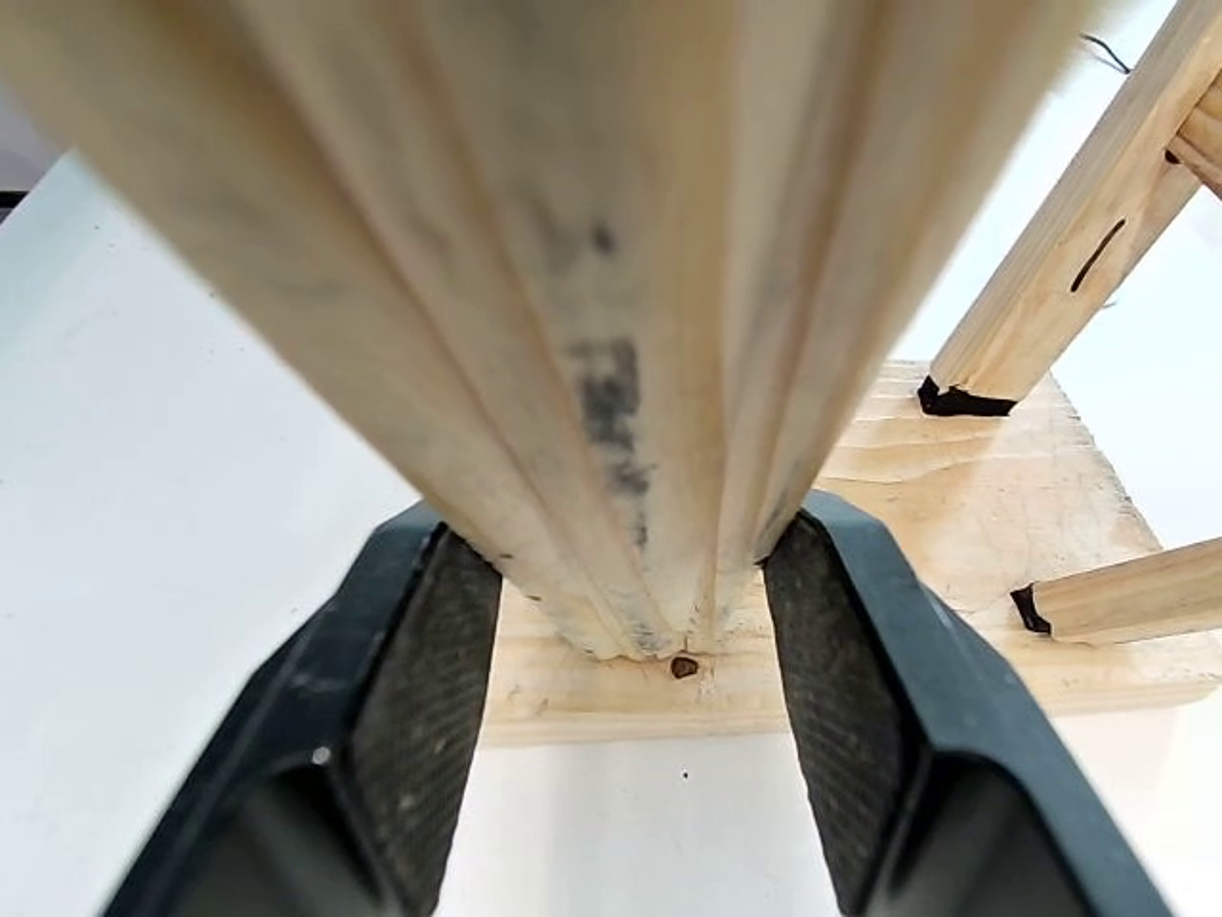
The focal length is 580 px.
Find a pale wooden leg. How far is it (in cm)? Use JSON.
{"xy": [1121, 190], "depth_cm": 15.8}
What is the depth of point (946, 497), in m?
0.190
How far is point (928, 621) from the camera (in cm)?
6.0
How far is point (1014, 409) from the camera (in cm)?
21.6
